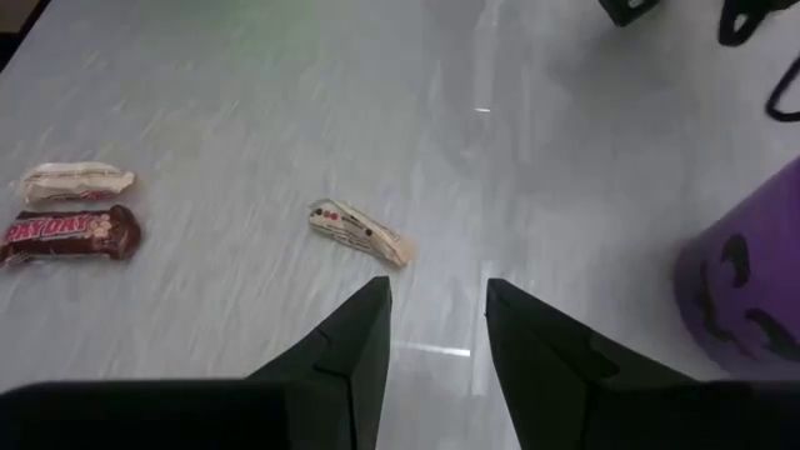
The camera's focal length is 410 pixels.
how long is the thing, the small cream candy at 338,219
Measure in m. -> 0.078 metres
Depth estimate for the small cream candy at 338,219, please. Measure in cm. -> 27.5 centimetres
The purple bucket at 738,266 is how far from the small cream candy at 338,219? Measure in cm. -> 22.9 centimetres
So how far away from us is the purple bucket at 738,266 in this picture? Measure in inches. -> 8.3 inches
